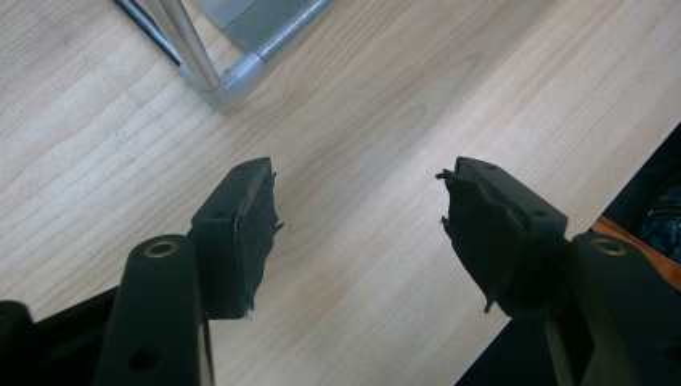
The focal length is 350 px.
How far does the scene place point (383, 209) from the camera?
197mm

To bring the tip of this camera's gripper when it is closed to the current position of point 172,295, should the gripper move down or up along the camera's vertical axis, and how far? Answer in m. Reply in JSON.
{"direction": "down", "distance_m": 0.023}

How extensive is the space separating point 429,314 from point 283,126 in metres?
0.134

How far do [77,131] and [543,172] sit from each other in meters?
0.262

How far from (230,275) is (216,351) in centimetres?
12.6

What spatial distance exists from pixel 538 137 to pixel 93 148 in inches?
9.88

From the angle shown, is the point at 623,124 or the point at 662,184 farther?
the point at 662,184

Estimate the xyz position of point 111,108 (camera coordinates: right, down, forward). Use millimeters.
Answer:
(-118, -44, 178)

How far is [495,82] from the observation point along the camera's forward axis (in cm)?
21.1

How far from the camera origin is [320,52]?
19.5 centimetres

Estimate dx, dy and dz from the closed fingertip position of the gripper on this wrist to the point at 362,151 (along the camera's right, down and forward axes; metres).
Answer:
(0.007, -0.019, 0.089)

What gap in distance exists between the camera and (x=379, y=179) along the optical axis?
198 millimetres

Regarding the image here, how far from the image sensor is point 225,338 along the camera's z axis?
18.2cm

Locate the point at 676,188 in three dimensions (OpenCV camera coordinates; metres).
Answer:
(0.300, -0.004, 0.309)

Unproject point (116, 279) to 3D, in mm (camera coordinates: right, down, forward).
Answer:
(-114, 44, 176)

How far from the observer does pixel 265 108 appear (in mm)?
190

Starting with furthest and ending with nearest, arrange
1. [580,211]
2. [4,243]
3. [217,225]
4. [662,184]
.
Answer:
[662,184] → [580,211] → [4,243] → [217,225]

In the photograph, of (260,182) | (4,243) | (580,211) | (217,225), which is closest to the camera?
(217,225)

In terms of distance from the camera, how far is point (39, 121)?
17.3cm

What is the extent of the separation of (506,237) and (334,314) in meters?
0.130

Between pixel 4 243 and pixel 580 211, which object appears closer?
pixel 4 243

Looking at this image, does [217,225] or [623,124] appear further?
[623,124]

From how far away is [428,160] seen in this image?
7.96 inches

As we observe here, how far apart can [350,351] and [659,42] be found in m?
0.279

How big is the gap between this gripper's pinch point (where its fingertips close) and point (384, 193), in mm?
92

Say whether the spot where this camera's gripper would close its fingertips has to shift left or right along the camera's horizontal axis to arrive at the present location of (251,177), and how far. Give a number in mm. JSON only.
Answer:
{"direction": "left", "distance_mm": 29}

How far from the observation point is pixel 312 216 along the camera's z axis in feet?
0.627
